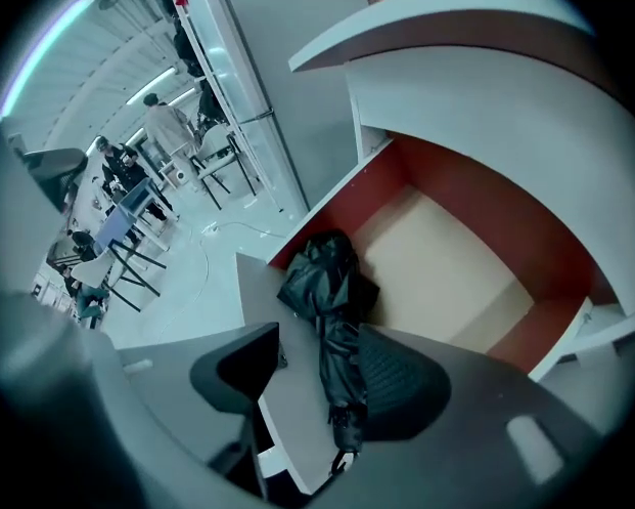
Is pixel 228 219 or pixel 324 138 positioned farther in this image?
pixel 228 219

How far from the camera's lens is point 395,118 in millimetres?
95

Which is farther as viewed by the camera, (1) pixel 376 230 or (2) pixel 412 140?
(1) pixel 376 230

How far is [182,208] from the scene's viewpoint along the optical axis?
83.50 inches

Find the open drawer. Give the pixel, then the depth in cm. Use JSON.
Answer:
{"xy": [453, 269], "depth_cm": 17.4}

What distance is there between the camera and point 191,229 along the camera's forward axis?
1.558 m

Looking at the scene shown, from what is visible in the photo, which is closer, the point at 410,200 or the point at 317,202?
the point at 410,200

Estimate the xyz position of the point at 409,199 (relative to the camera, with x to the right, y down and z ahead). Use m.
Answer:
(0.158, -0.095, 0.232)

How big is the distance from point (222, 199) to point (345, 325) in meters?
2.110

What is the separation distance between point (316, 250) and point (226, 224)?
1.454 meters

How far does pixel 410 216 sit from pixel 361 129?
0.156m

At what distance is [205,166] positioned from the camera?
4.331 feet

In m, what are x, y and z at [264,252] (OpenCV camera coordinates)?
(-0.359, -0.013, 1.010)

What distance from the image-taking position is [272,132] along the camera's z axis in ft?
1.256

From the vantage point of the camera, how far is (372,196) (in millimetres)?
230

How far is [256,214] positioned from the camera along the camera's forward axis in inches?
50.26

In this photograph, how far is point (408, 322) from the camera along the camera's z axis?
187 mm

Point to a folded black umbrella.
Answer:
(334,323)

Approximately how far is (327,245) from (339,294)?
2.96 inches
